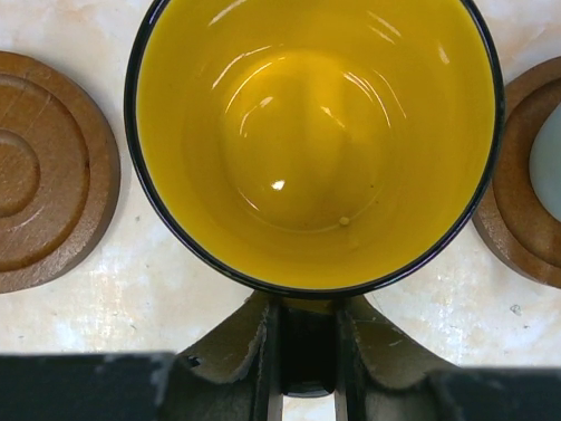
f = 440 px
<question>What's the range from the camera to the spot at pixel <150, 273> in cm? Answer in JSON.</question>
<answer>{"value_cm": 20.8}</answer>
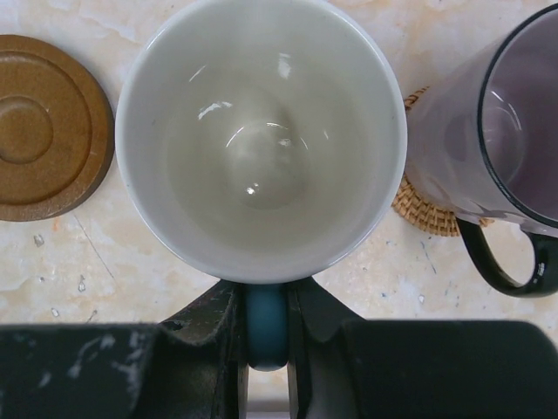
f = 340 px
<question>What's the range from the camera to the spot at pixel <425, 105> in cm? Answer in JSON.</question>
<answer>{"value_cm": 18.4}</answer>
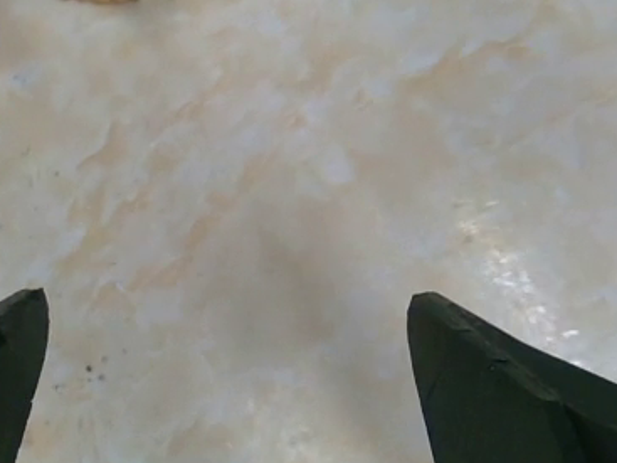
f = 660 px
<question>What's the range from the camera to the spot at pixel <202, 152> in cm? Answer in JSON.</question>
<answer>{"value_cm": 28.0}</answer>
